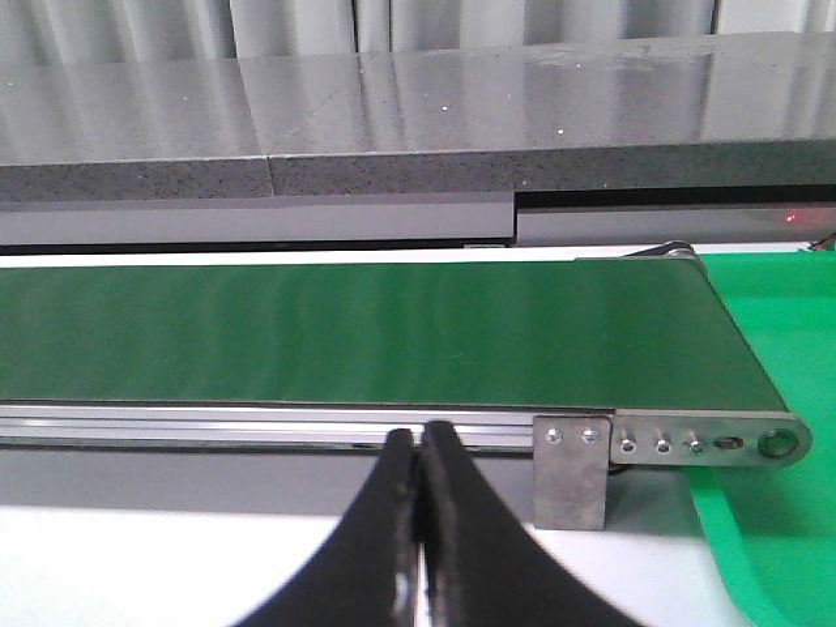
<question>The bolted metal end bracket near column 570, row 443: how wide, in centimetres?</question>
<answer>Looks like 3.3 centimeters.</answer>
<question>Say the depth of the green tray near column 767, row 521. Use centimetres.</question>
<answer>30.9 centimeters from the camera.</answer>
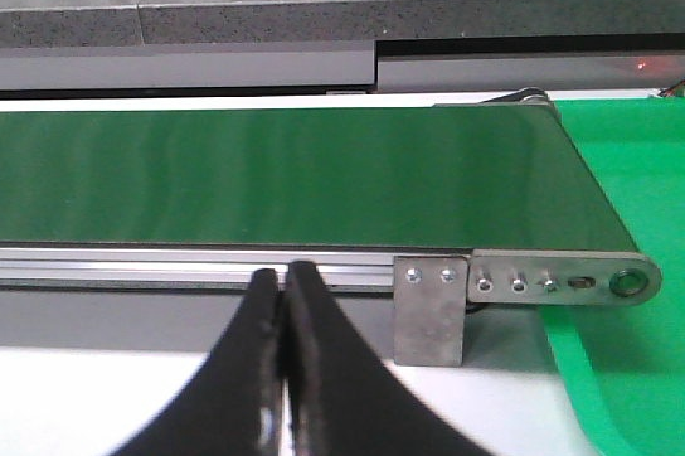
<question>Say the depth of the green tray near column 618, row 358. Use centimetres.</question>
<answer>30.8 centimeters from the camera.</answer>
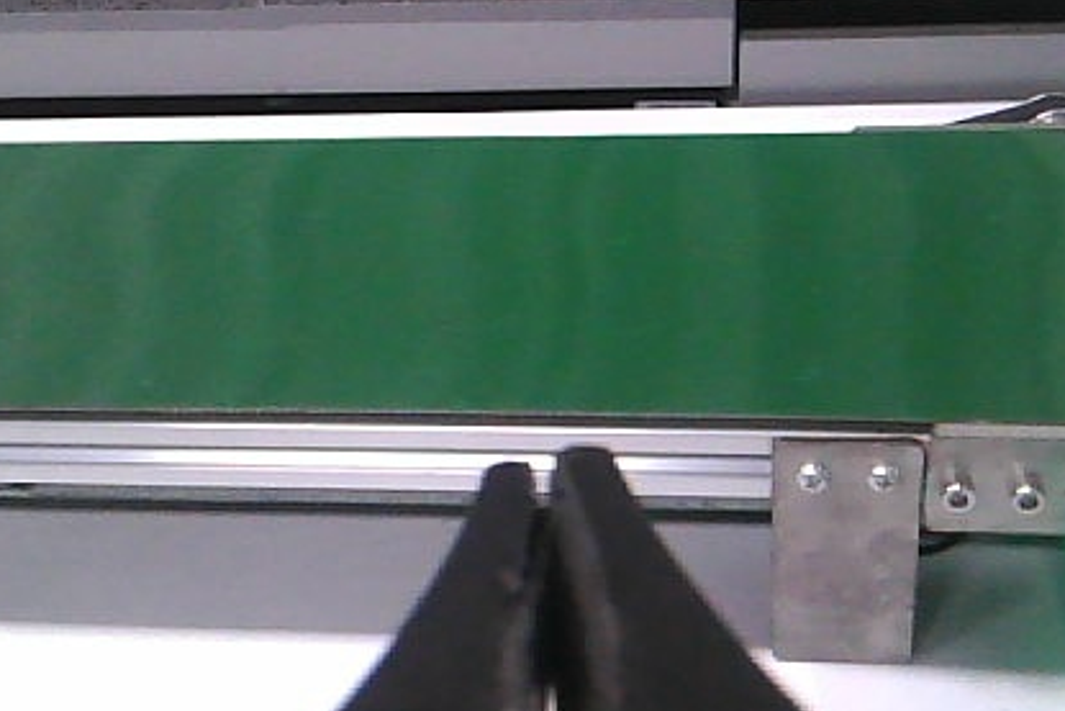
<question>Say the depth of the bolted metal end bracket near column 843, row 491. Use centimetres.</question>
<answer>29.0 centimeters from the camera.</answer>
